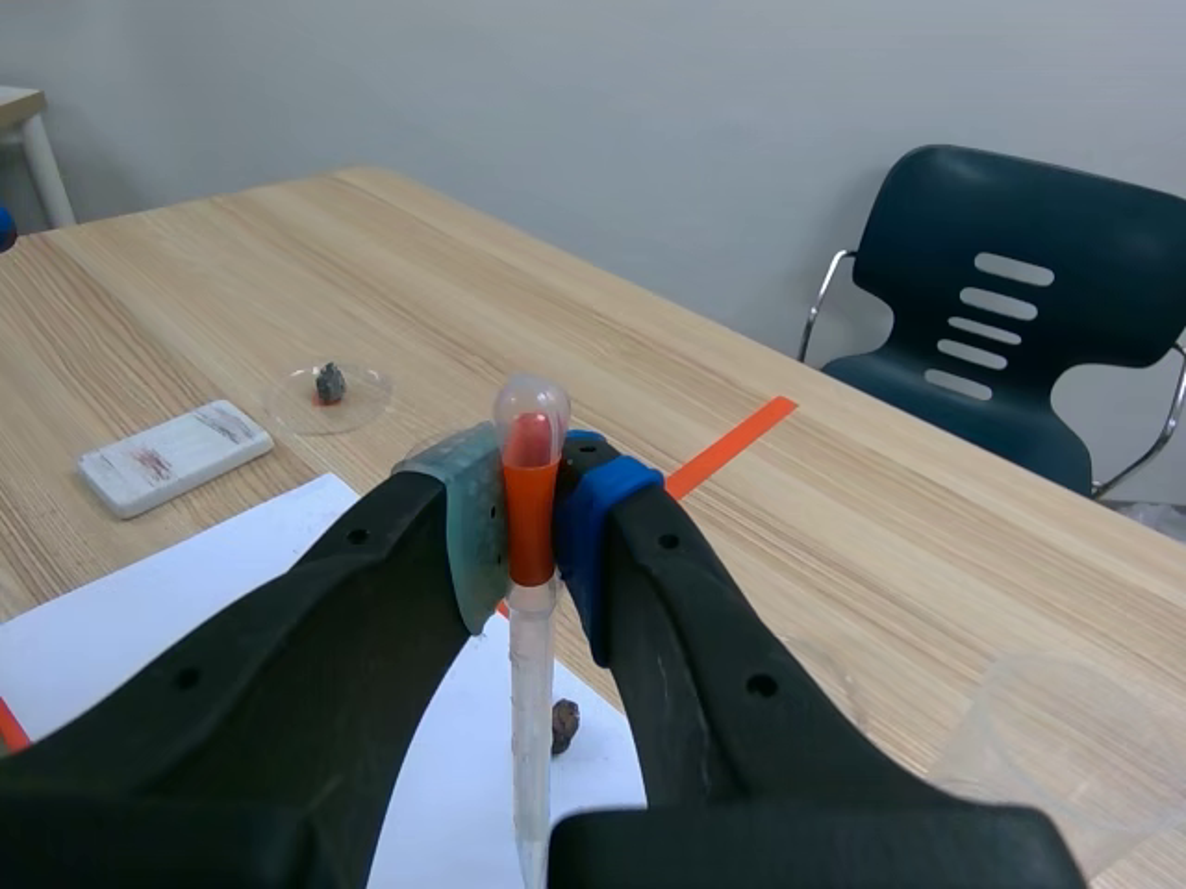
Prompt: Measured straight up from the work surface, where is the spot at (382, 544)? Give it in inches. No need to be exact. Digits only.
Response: 11

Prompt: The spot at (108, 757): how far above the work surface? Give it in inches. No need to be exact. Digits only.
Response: 11

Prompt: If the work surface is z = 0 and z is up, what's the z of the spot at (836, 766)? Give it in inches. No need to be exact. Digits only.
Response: 11

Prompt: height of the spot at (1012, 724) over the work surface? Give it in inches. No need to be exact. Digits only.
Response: 2

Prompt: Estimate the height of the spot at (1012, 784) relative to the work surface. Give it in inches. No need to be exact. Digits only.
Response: 3

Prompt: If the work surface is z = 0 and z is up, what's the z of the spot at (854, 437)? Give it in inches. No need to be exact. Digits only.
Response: 0

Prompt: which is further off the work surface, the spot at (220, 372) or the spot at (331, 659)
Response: spot at (331, 659)

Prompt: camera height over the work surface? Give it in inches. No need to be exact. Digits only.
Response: 13

